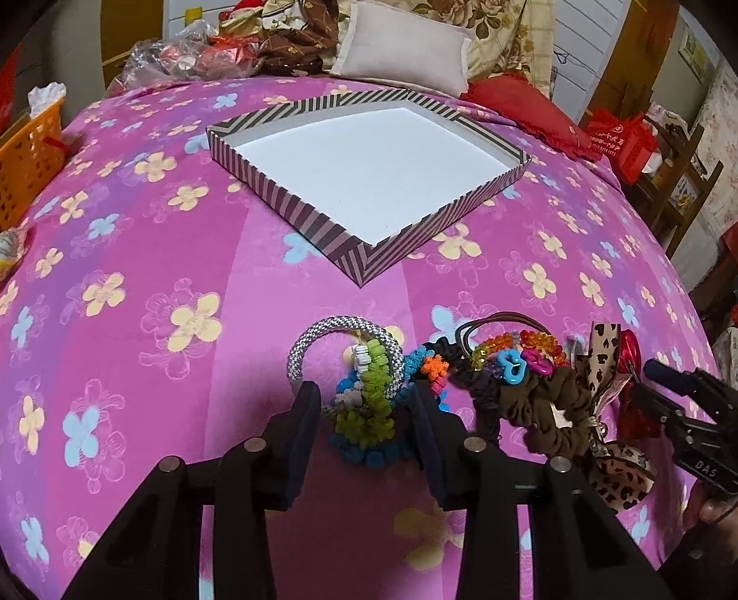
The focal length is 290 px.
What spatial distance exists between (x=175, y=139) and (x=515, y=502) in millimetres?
443

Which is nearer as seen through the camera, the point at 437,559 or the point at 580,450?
the point at 437,559

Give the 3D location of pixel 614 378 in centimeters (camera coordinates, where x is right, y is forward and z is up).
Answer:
(16.4, 13.9, -4.9)

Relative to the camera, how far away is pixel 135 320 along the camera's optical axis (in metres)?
0.141

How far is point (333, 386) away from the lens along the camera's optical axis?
146 millimetres

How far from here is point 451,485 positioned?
5.9 cm

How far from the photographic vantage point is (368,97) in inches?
13.57

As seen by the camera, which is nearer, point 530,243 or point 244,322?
point 244,322

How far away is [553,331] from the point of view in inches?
7.75

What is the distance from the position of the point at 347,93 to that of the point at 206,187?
227mm

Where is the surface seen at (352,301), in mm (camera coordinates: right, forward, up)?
(-10, 178, -1)

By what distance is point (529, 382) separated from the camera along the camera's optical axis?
146 mm

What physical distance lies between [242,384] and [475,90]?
91.6 centimetres

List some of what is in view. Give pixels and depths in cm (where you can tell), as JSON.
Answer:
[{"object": "grey-white striped ring", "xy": [340, 335]}, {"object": "striped shallow box", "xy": [289, 203], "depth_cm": 18.3}, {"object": "leopard bow", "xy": [604, 356], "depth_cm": 15.1}, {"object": "brown scrunchie", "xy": [537, 404], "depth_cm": 13.8}, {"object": "orange basket", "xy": [17, 170]}]

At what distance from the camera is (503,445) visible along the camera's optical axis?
0.140m

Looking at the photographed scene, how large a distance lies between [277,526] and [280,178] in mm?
254

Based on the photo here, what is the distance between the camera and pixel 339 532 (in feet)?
0.339

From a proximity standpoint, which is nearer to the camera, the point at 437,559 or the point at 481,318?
the point at 437,559
